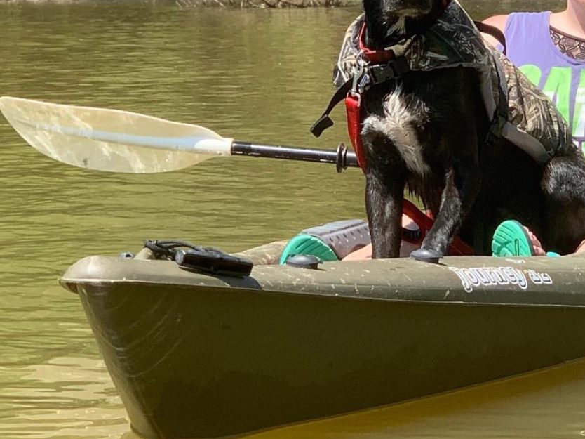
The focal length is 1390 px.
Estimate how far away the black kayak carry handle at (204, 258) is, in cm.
338.9
